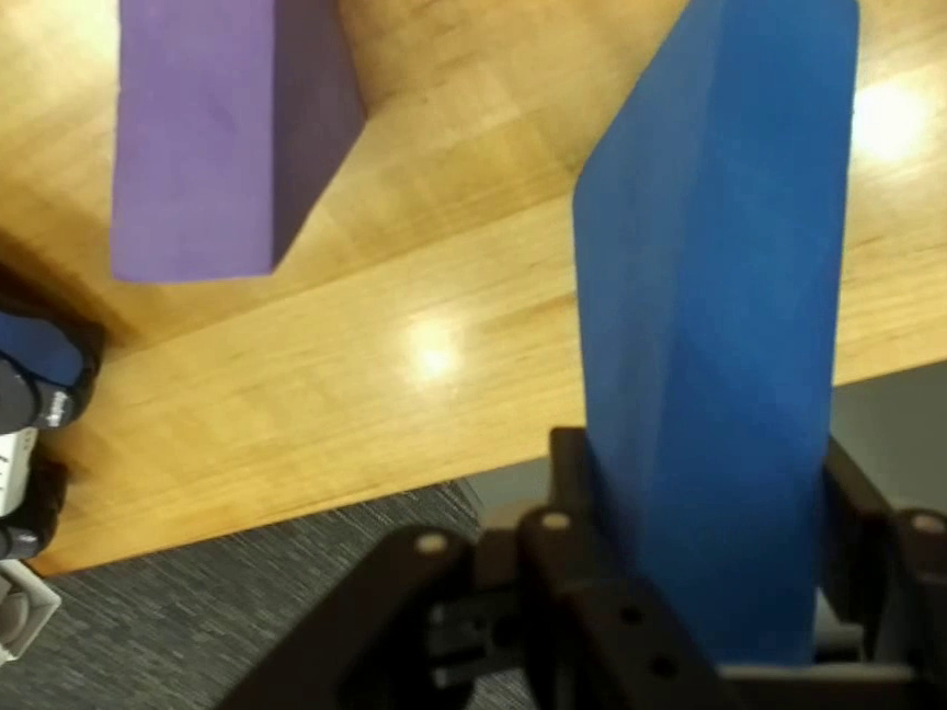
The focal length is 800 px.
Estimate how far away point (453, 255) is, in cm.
25.1
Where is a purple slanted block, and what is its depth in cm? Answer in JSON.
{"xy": [238, 86], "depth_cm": 16.8}
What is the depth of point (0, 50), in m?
0.219
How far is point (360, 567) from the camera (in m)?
0.111
